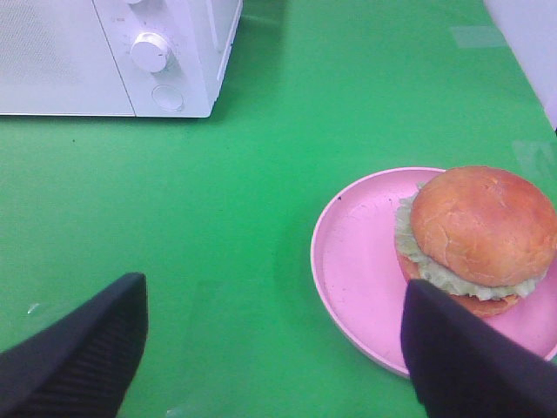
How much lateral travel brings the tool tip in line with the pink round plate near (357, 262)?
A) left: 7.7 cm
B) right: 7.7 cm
B) right: 7.7 cm
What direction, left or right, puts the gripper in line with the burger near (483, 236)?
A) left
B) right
B) right
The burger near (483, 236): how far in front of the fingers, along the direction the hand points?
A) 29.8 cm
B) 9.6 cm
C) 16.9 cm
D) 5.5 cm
C) 16.9 cm
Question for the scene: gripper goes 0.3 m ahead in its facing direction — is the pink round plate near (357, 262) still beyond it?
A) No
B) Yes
A) No
